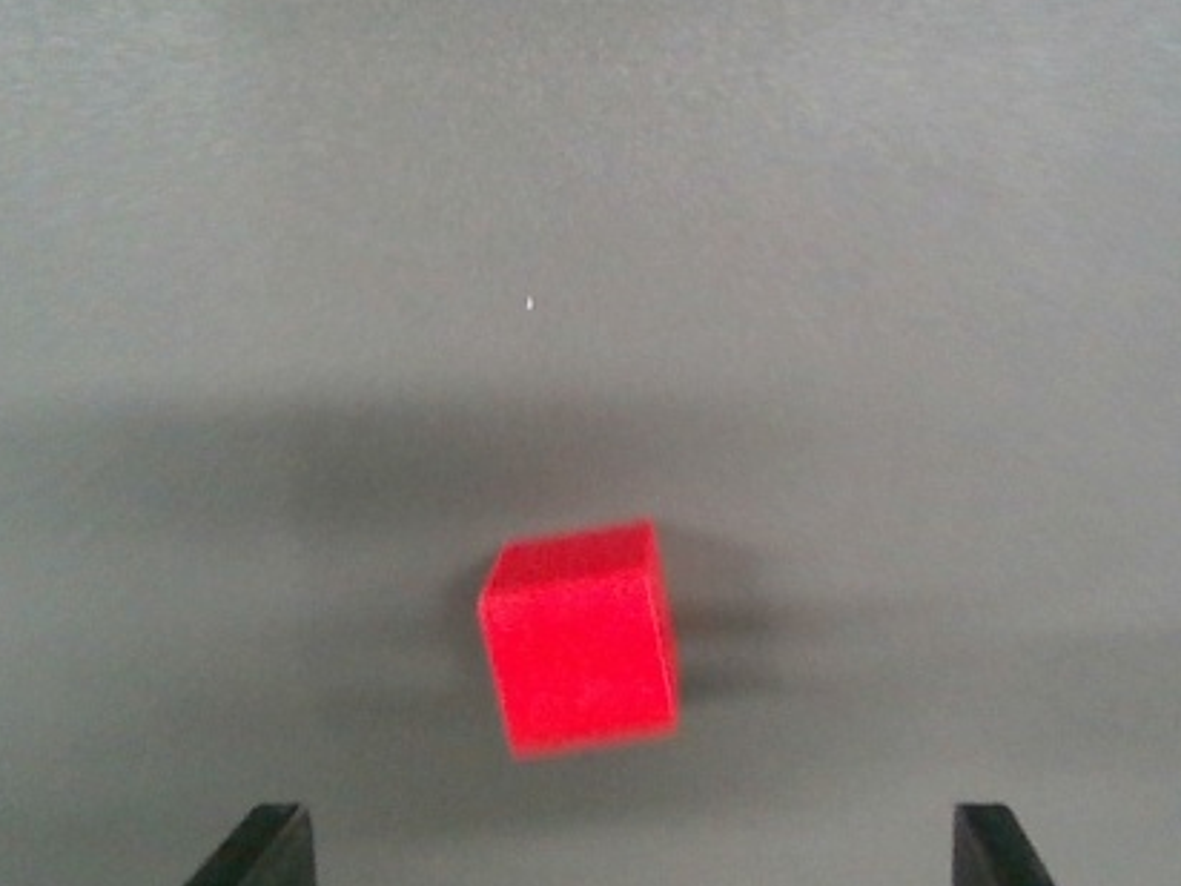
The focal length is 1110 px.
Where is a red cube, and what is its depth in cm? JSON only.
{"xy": [571, 606], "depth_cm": 21.6}
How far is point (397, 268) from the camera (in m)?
0.243
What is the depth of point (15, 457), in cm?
25.0
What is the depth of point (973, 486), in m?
0.257
